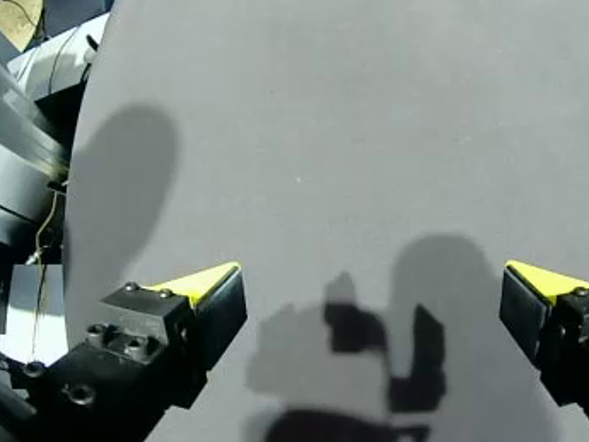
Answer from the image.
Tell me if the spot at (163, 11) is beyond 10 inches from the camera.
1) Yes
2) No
1
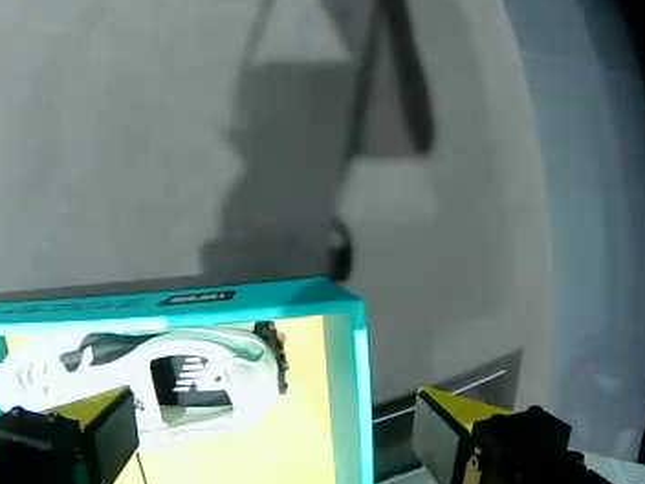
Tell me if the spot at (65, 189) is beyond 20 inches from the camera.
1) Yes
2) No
2
